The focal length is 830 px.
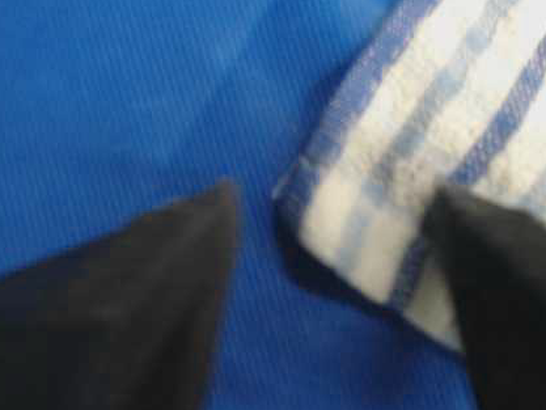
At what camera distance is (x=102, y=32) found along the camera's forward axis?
0.544ft

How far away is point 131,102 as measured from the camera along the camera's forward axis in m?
0.165

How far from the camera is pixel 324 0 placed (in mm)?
168

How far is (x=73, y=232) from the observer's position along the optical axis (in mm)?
162

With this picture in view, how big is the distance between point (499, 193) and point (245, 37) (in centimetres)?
5.9

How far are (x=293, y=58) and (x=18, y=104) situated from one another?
0.055m

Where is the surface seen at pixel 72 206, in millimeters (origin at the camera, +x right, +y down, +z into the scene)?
(-39, 0, 163)

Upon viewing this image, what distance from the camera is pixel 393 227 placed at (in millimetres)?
161

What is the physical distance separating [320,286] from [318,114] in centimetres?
3.4

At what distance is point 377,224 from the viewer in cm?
16.1

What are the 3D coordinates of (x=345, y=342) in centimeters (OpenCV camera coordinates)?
(1.4, 2.7, 16.4)

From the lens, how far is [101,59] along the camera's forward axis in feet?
0.543

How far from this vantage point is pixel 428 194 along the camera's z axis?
161mm

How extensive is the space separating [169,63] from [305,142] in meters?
0.031

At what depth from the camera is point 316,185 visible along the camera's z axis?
0.163 metres

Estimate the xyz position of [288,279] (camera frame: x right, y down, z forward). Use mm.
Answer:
(3, 15, 166)

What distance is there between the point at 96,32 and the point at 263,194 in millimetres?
46
